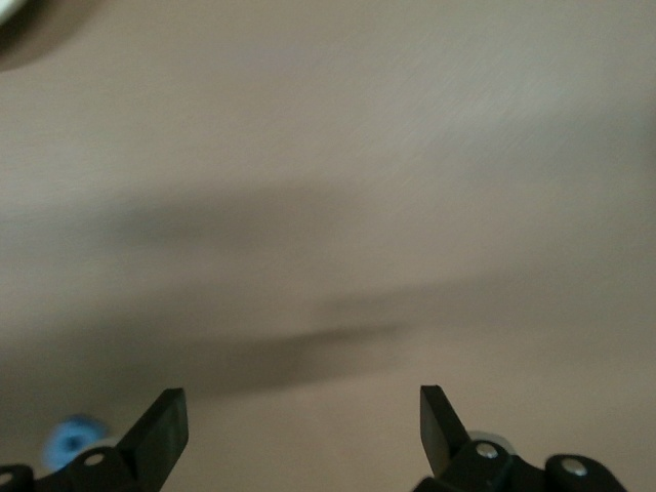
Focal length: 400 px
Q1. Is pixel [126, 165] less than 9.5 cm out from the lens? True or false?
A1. false

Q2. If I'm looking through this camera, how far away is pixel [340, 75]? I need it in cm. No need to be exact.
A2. 20

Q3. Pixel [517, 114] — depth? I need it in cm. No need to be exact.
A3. 21

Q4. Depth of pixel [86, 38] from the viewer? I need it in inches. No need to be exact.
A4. 8

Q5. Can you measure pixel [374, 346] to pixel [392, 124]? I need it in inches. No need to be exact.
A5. 5

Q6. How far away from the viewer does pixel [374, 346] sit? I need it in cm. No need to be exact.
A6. 23

